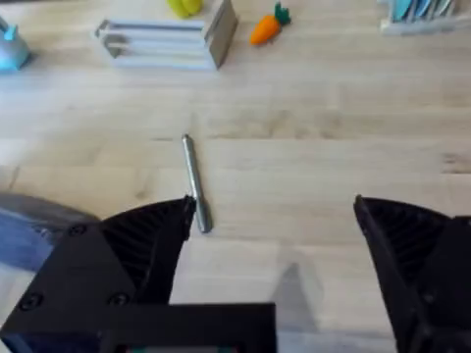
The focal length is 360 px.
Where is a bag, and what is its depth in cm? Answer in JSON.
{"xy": [12, 226], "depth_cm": 37.0}
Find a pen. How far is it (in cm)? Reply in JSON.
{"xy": [195, 186], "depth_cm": 44.4}
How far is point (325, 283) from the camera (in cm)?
37.6
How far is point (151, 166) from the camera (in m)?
0.476
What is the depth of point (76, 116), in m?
0.539
